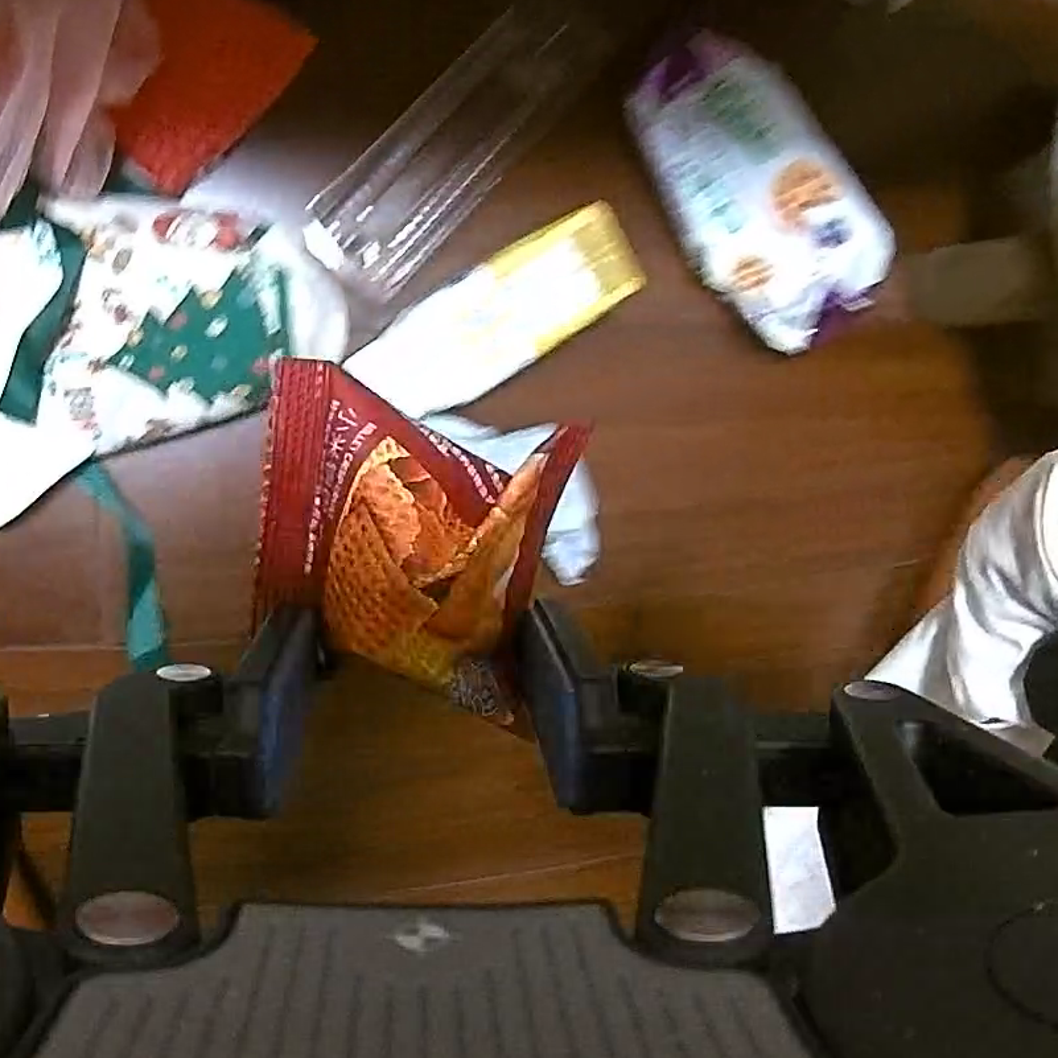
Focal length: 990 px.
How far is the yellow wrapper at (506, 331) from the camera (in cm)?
43.3
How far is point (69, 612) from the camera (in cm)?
43.2
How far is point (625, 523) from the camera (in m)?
0.484
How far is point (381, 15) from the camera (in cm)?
45.3
